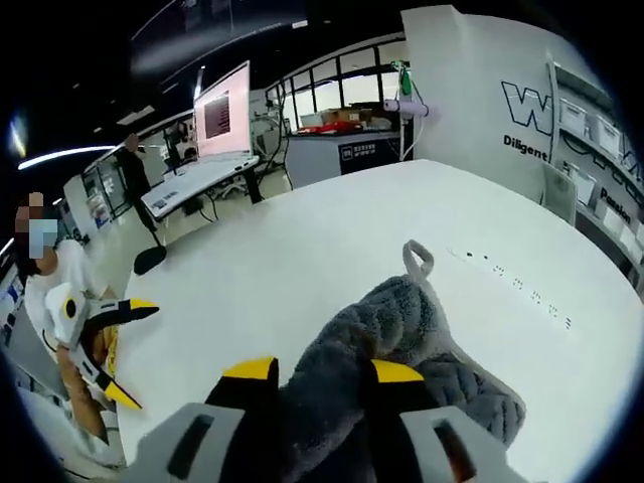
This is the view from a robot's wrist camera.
When point (449,251) and point (427,139) are compared by distance to the camera, the closer is point (449,251).
Point (371,229) appears at a camera distance of 15.0 inches.
The distance from the table at (302,252) to point (345,77) is 165.1 inches.
The camera sees the table at (302,252) at a depth of 13.7 inches.
From the lens, point (416,145) is about 82.8 inches away.
Looking at point (272,222) and point (345,77), what sits nearer the lens is point (272,222).
Point (494,320) lies at roughly 7.6 inches from the camera.
